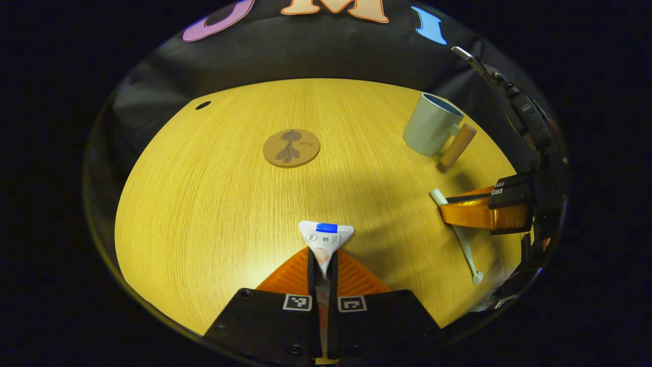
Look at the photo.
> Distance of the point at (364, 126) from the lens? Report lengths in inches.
10.1
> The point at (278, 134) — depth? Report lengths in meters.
0.234
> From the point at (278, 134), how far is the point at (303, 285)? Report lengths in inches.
9.0
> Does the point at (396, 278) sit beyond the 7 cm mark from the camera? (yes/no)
yes
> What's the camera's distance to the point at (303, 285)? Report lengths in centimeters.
8.4
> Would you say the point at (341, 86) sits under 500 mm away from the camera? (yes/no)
yes
